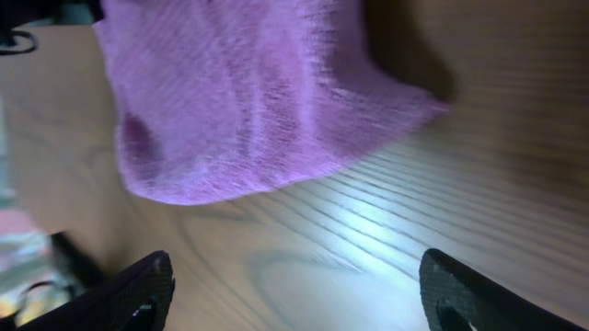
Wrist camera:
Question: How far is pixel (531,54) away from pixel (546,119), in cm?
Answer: approx 2.5 cm

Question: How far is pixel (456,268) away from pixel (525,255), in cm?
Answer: approx 6.5 cm

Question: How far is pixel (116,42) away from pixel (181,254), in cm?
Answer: approx 21.3 cm

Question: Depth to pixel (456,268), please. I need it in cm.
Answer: The camera is 7.8 cm from pixel (456,268).

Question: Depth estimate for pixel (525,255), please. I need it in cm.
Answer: That's 11.9 cm.

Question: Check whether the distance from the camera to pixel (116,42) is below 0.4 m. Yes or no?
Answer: Yes

